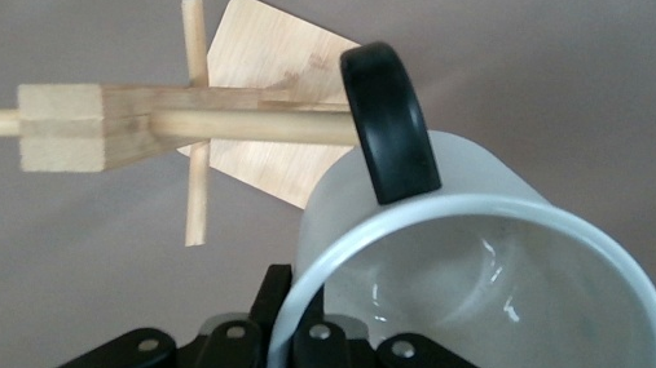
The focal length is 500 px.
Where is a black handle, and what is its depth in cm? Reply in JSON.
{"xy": [387, 124], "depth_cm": 11.5}
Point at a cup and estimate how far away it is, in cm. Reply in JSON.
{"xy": [487, 244], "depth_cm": 19.8}
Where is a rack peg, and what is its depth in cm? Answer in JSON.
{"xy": [256, 127], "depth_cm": 15.6}
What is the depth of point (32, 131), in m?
0.146
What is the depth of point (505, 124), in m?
0.458
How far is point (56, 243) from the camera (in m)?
0.506
